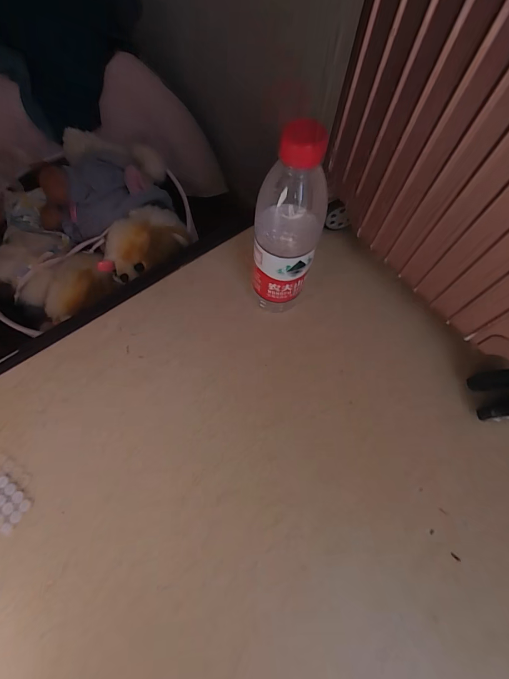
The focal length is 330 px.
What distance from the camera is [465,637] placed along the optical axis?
30.5 cm

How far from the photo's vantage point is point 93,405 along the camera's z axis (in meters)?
0.357

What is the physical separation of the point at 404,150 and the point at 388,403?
245 mm

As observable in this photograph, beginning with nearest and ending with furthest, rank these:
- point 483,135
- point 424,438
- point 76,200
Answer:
point 483,135
point 424,438
point 76,200

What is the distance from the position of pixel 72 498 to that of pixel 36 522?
3.4 cm

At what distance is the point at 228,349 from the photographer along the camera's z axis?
38.1 cm

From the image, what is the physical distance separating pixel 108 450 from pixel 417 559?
30.2 centimetres

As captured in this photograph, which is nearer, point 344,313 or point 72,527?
point 72,527

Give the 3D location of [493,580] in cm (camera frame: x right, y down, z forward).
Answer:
(20.3, 20.2, 31.7)

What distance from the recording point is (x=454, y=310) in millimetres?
323

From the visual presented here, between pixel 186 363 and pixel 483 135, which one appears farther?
pixel 186 363

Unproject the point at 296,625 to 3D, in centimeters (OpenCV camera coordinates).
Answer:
(3.3, 23.2, 30.2)

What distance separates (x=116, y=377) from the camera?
0.370 meters

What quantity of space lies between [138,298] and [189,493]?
0.224 metres

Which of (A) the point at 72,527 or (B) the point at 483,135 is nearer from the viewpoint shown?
(B) the point at 483,135

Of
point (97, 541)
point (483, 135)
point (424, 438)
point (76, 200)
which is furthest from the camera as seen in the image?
point (76, 200)

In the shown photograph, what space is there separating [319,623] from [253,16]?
0.694m

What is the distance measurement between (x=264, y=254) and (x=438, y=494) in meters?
0.280

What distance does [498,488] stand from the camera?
343 millimetres

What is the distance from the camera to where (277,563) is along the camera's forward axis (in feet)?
1.044

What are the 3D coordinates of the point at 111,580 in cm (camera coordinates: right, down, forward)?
(-12.6, 20.6, 30.9)

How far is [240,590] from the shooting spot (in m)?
0.311

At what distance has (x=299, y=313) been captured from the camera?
39.2 centimetres
